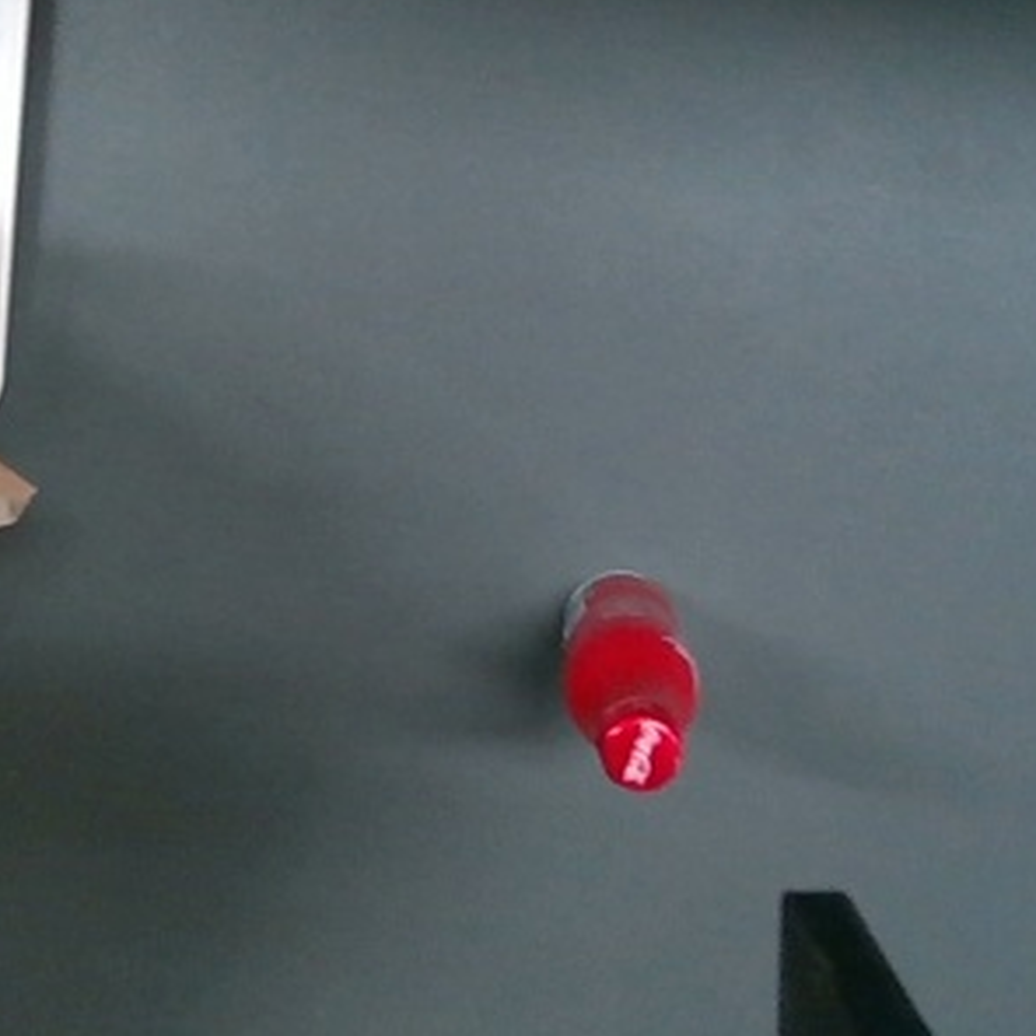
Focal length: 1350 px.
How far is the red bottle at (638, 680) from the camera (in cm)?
49.7
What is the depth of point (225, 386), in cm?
63.2
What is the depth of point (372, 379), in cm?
62.7
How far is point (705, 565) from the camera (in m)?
0.625
